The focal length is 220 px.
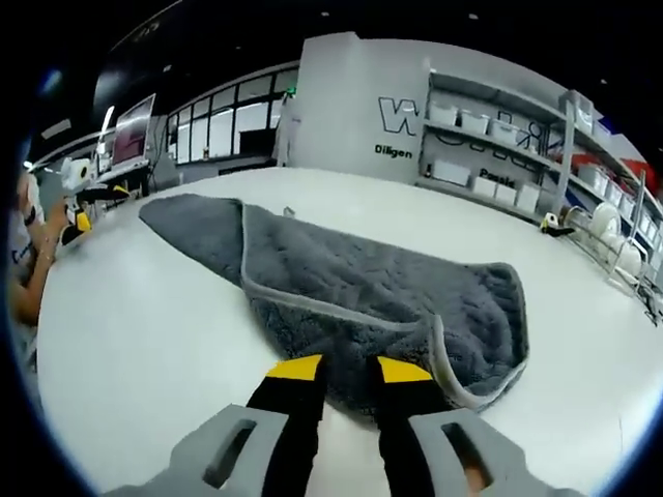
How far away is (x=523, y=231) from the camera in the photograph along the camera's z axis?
55.4 centimetres

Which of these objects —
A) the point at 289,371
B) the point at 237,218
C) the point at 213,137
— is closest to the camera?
the point at 289,371

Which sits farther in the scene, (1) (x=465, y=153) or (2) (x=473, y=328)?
(1) (x=465, y=153)

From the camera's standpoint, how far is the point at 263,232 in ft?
0.808

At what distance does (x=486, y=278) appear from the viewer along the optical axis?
219 mm

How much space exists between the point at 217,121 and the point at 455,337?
18.095 ft

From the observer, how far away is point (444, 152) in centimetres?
210.6

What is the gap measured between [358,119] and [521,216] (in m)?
2.263

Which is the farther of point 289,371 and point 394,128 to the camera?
point 394,128

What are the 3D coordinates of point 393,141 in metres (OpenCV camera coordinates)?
(0.585, -1.387, 2.287)

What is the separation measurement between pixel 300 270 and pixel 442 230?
33.1cm

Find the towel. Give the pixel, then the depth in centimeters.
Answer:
(364,285), 17.6 centimeters

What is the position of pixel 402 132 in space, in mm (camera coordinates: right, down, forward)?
(689, -1484, 2201)

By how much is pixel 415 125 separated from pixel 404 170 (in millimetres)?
578

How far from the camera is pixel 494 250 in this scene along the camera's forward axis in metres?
0.350

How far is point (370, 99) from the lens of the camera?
212.3 centimetres

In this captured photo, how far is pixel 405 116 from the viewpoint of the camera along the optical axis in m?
2.105

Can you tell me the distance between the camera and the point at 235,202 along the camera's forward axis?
0.383m
